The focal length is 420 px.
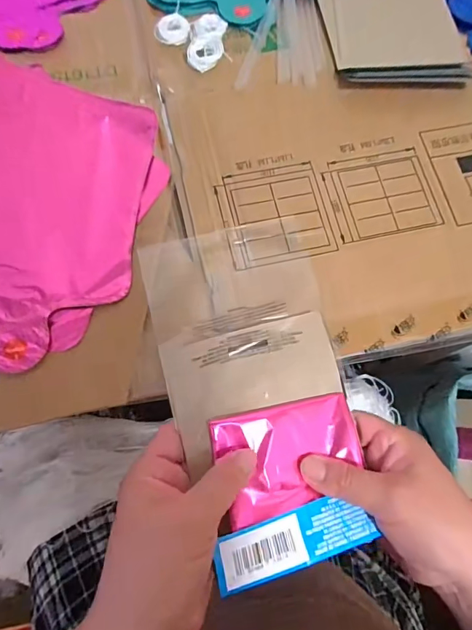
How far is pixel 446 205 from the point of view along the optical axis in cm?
33.7

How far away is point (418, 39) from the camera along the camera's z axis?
1.284ft

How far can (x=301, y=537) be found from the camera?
0.245m

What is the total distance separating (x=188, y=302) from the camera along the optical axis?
1.002 feet

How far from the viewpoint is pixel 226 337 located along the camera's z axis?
0.291 metres

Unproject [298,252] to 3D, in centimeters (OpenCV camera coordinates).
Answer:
(4.7, -4.7, 32.1)

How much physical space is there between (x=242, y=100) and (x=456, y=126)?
183mm

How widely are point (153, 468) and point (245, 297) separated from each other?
131 mm

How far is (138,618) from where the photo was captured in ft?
0.656

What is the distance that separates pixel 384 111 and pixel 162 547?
36.8cm

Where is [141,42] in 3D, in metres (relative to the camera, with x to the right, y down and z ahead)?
(-0.085, -0.246, 0.383)

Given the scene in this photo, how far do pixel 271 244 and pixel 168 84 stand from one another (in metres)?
0.174

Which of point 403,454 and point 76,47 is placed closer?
point 403,454

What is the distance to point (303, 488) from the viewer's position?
26.3 centimetres

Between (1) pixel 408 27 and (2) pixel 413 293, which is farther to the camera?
(1) pixel 408 27

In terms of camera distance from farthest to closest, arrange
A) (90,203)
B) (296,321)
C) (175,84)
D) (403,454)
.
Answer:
1. (175,84)
2. (90,203)
3. (296,321)
4. (403,454)

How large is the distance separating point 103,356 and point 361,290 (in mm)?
192

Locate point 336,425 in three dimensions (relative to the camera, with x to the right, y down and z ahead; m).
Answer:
(0.066, 0.072, 0.275)

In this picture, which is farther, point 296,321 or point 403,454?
point 296,321

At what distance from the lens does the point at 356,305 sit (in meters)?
0.314

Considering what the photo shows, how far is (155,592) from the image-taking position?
20.4cm

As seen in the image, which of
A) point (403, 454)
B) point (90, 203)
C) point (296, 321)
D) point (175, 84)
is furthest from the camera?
point (175, 84)

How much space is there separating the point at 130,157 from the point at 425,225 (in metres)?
0.239
